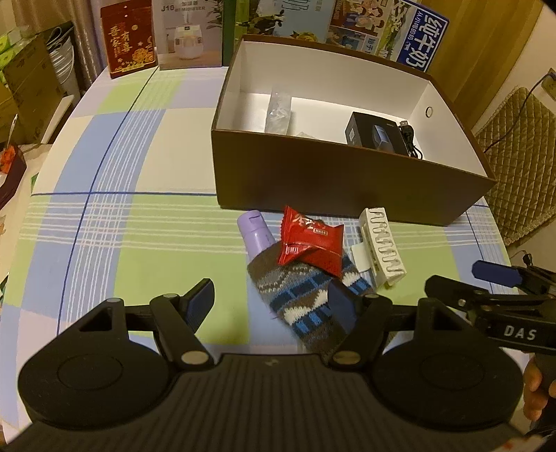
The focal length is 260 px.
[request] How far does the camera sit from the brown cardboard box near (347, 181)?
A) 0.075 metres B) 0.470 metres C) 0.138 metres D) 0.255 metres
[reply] D
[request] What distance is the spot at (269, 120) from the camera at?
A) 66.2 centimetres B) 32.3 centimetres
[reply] B
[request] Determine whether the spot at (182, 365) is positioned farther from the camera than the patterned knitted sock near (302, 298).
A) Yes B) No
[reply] B
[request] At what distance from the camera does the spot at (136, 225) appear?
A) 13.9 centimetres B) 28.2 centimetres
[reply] B
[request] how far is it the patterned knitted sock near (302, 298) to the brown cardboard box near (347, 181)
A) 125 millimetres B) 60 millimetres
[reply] A
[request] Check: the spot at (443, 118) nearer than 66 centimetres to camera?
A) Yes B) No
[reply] A
